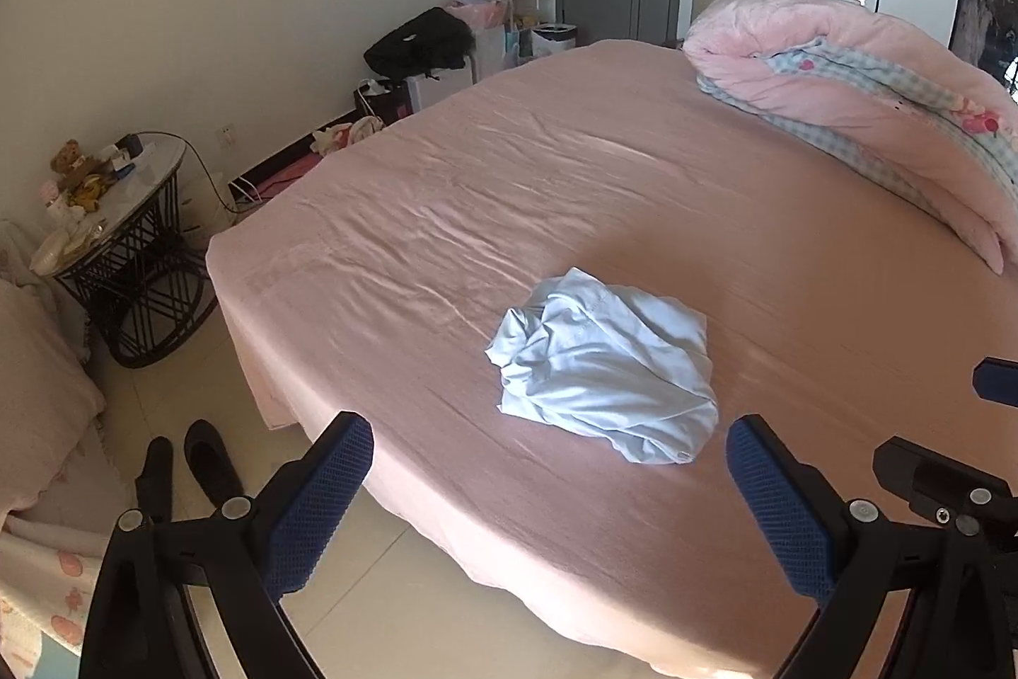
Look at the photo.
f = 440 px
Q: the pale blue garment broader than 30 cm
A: no
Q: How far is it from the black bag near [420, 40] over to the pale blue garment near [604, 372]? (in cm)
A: 194.4 cm
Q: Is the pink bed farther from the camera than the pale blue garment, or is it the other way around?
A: the pink bed
